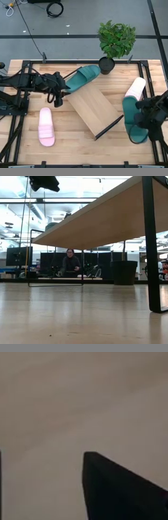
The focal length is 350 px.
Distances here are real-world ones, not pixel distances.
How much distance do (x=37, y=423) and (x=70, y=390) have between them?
38mm

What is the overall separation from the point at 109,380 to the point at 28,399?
0.064 m

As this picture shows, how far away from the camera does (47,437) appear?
0.812 feet

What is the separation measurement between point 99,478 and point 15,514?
0.143 meters

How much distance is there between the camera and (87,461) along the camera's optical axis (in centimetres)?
10.2

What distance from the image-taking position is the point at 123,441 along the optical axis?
25.4cm

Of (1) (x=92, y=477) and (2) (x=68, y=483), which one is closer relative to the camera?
(1) (x=92, y=477)

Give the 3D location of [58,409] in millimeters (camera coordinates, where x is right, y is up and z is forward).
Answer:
(-19, 19, 258)

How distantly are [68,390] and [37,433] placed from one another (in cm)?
4.3

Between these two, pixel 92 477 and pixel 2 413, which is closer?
pixel 92 477

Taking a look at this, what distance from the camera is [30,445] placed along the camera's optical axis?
243mm

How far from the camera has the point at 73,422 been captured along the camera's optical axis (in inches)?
10.06

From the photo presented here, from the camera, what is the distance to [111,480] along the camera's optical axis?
86 mm

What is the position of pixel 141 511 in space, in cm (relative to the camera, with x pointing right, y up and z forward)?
(1.1, -1.5, 7.2)

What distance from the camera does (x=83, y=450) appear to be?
247 mm

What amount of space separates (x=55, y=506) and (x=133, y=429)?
0.079 meters

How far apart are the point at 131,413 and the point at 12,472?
3.78 inches

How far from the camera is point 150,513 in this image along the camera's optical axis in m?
0.072

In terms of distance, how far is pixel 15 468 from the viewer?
0.234 metres

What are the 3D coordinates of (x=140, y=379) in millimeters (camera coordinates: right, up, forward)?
(41, 43, 278)
